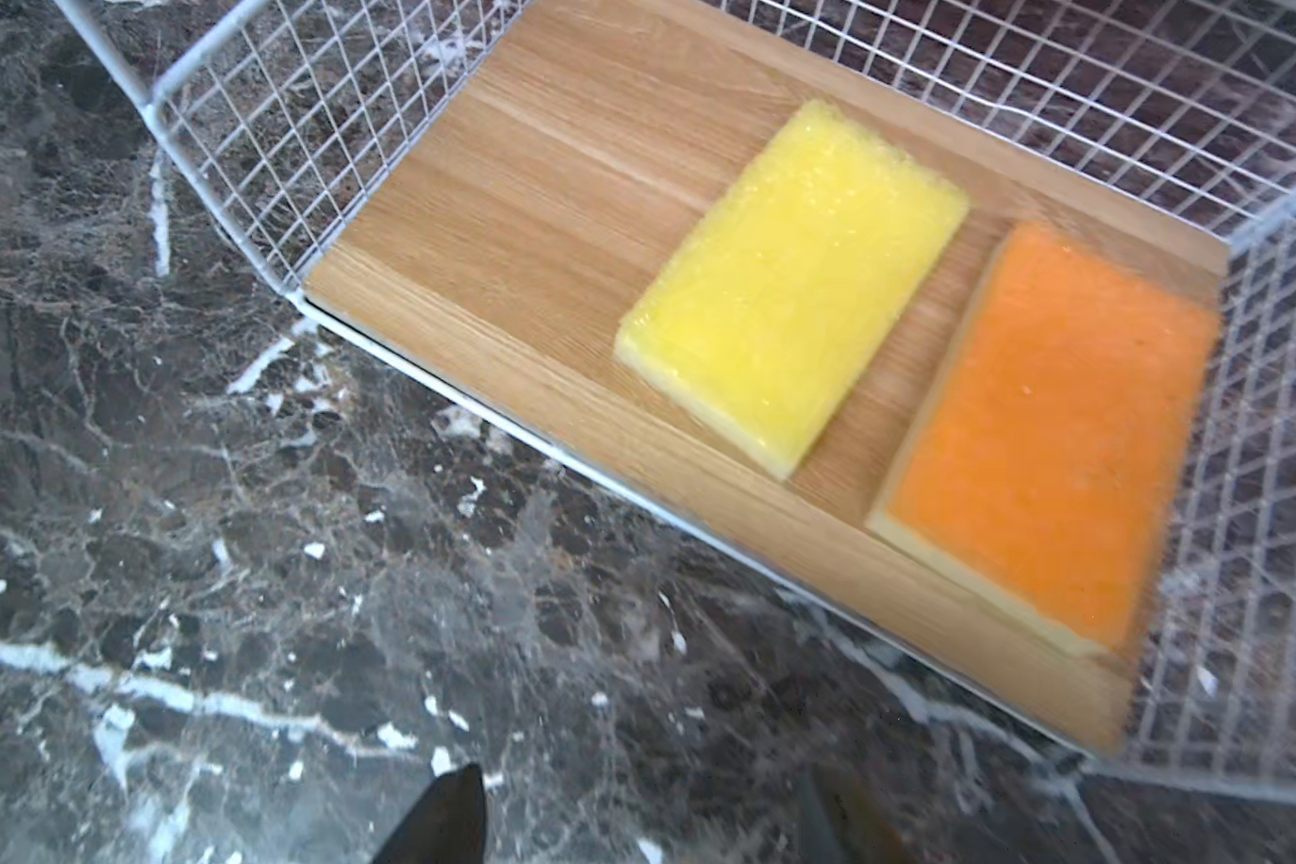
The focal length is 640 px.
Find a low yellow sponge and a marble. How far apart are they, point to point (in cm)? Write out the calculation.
Low yellow sponge: at (760, 321), depth ≈ 20.1 cm
Marble: at (131, 706), depth ≈ 18.7 cm
Difference in the image plane ≈ 21.7 cm
Depth difference = 20.1 − 18.7 = 1.4 cm
Distance = √(difference in the image plane² + depth difference²) = √(21.7² + 1.4²) = 21.7 cm
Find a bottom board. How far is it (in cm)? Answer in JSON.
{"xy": [490, 266], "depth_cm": 22.6}
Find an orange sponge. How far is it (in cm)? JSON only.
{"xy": [1031, 482], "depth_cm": 18.8}
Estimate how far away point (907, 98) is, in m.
0.262
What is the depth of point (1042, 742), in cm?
19.5
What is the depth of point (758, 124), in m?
0.253
